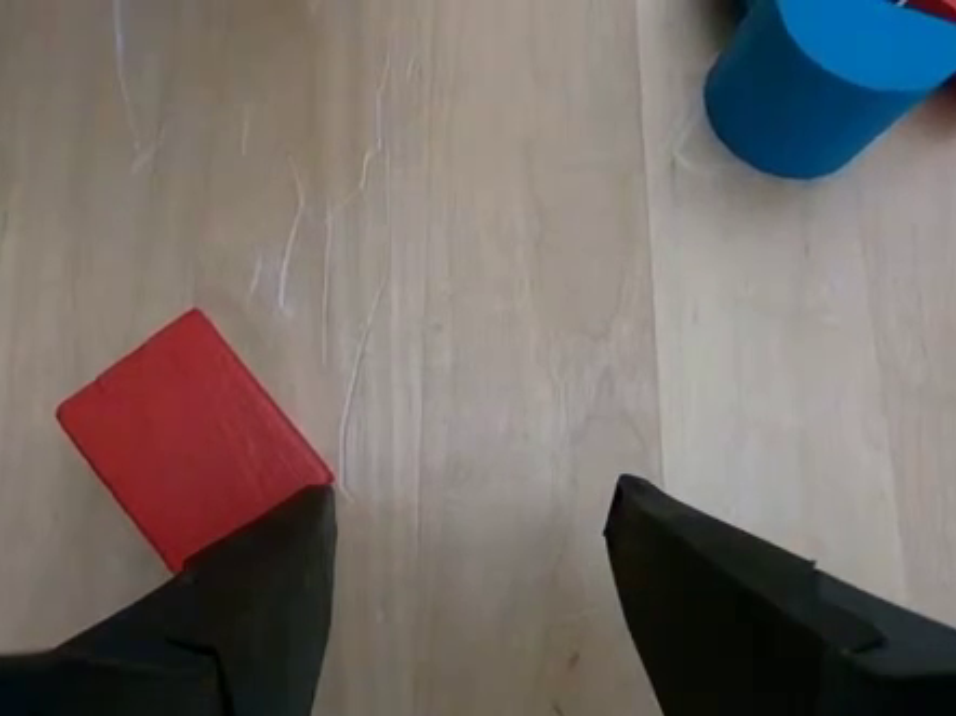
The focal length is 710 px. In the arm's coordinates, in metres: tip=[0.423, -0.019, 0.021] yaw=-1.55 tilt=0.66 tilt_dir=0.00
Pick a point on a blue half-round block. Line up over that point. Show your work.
Blue half-round block: pixel (831, 63)
Spot straight below the gripper: (467, 529)
Error right in the image ≈ 0.066 m
Error up in the image ≈ 0.080 m
Image right, in the arm's axes = (cos(yaw), sin(yaw)) = (cos(-1.55), sin(-1.55)) = (0.021, -1.000)
Image up, in the arm's axes = (-sin(yaw), cos(yaw)) = (1.000, 0.021)
Move = error right × image right + error up × image up = 0.066 × (0.021, -1.000) + 0.080 × (1.000, 0.021) = (0.081, -0.064) m
New position = tip + move = (0.423, -0.019) + (0.081, -0.064) = (0.504, -0.083) m
Length of the move = √(0.081² + (-0.064)²) = 0.103 m
Already lined up (within 0.02 m)? 0.103 ≥ 0.02, so no
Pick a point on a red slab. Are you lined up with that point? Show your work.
Red slab: pixel (197, 453)
Spot straight below the gripper: (467, 529)
Error right in the image ≈ -0.046 m
Error up in the image ≈ 0.009 m
Image right, in the arm's axes = (cos(yaw), sin(yaw)) = (cos(-1.55), sin(-1.55)) = (0.021, -1.000)
Image up, in the arm's axes = (-sin(yaw), cos(yaw)) = (1.000, 0.021)
Move = error right × image right + error up × image up = -0.046 × (0.021, -1.000) + 0.009 × (1.000, 0.021) = (0.008, 0.046) m
New position = tip + move = (0.423, -0.019) + (0.008, 0.046) = (0.431, 0.027) m
Length of the move = √(0.008² + 0.046²) = 0.047 m
Lined up (within 0.02 m)? 0.047 ≥ 0.02, so no
